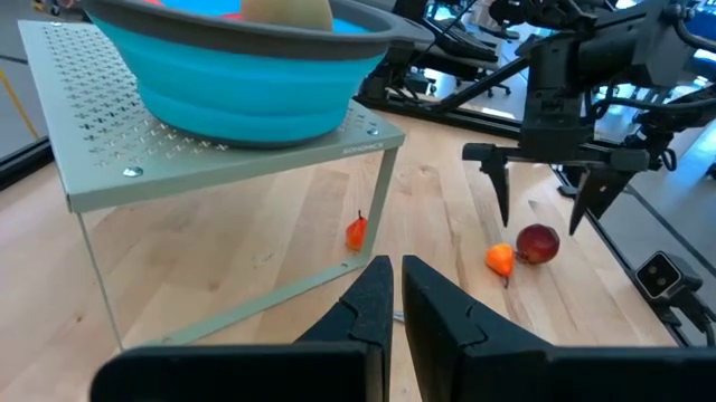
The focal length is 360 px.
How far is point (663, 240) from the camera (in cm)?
218.4
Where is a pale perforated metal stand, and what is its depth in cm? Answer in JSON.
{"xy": [128, 160], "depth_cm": 19.9}
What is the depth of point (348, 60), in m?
0.194
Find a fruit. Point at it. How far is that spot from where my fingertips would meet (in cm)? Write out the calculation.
Where the fingertips would meet: at (394, 267), depth ≈ 11.0 cm
Fruit: at (538, 238), depth ≈ 41.8 cm
Forward = object depth − fingertip depth = 41.8 − 11.0 = 30.8 cm
Right of the fingertips ≈ 19.6 cm
Down from the fingertips ≈ 2.0 cm
Distance = √(forward² + right² + down²) = √(30.8² + 19.6² + 2.0²) = 36.6 cm
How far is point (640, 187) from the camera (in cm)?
279.3
